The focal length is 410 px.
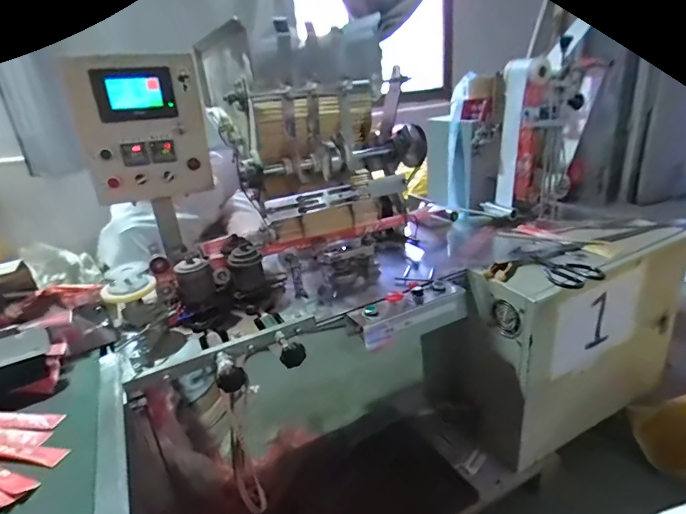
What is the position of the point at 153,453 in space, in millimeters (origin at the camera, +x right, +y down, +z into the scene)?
(-341, 353, 742)

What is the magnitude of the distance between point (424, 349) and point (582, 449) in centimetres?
47.4

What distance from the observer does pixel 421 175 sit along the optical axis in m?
1.772

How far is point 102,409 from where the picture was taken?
2.102 feet

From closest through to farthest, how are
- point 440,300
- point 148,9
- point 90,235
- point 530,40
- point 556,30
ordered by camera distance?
point 440,300 < point 556,30 < point 530,40 < point 148,9 < point 90,235

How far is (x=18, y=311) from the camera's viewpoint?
2.578ft

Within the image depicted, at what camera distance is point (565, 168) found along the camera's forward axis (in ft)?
3.951

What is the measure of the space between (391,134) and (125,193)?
618 millimetres

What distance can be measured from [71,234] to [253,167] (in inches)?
54.17

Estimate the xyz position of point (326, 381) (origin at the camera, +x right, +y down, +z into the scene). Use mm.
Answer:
(-49, 361, 1197)

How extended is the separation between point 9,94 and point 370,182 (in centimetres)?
154.7

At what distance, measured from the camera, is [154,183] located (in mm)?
897

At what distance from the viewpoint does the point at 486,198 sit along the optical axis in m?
1.310

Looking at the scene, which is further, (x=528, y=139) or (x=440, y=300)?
(x=528, y=139)

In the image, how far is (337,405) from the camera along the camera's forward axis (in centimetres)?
121.0

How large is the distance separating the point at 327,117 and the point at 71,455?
80.7 centimetres

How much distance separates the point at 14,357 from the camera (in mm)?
688

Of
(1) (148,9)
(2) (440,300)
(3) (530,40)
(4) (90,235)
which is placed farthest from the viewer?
(4) (90,235)

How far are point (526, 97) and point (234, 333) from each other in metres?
0.991

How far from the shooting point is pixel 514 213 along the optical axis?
120.6 centimetres

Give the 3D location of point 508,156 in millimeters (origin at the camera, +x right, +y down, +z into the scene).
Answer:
(471, -285, 1173)

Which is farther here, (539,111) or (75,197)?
(75,197)

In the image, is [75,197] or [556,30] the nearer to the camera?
[556,30]
